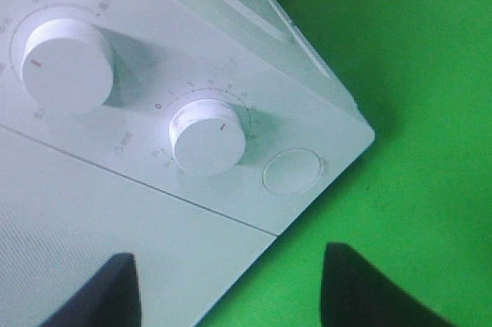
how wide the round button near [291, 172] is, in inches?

1.3 in.

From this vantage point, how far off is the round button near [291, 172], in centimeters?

26.6 cm.

